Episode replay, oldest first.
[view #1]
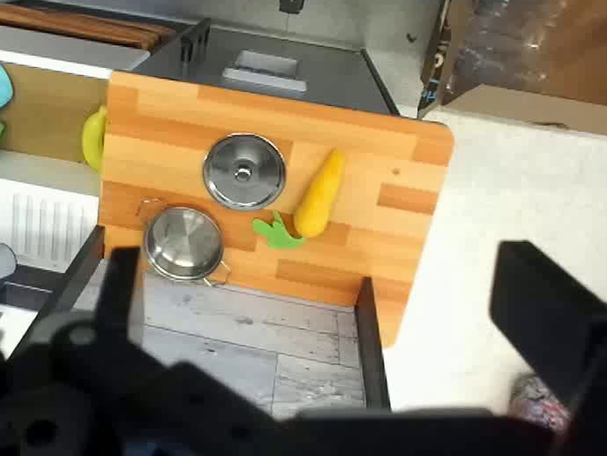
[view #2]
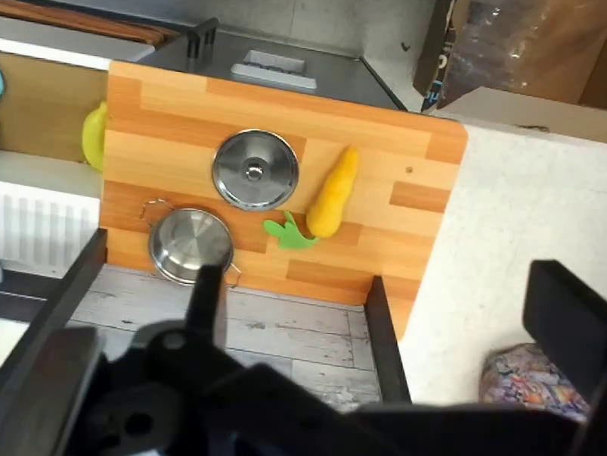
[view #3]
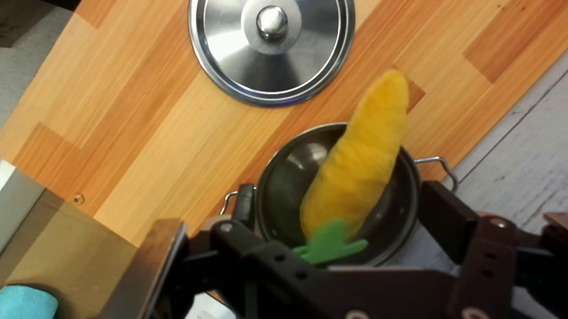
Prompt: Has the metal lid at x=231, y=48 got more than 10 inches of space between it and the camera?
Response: Nope.

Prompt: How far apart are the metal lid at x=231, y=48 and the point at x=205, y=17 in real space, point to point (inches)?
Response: 0.9 inches.

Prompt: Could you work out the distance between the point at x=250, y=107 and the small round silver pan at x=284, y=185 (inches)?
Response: 2.1 inches.

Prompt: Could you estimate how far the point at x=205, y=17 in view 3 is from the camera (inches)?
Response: 7.4 inches.

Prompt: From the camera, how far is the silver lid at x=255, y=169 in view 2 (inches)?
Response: 24.4 inches.

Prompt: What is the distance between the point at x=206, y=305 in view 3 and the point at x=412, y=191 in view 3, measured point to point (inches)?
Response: 6.9 inches.

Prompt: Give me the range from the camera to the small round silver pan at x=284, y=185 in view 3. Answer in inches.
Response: 8.0 inches.

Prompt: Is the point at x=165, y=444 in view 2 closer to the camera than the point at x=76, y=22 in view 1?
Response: Yep.

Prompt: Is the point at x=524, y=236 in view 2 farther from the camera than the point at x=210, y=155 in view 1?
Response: Yep.

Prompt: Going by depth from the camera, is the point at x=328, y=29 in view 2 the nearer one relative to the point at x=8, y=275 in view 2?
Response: Nope.

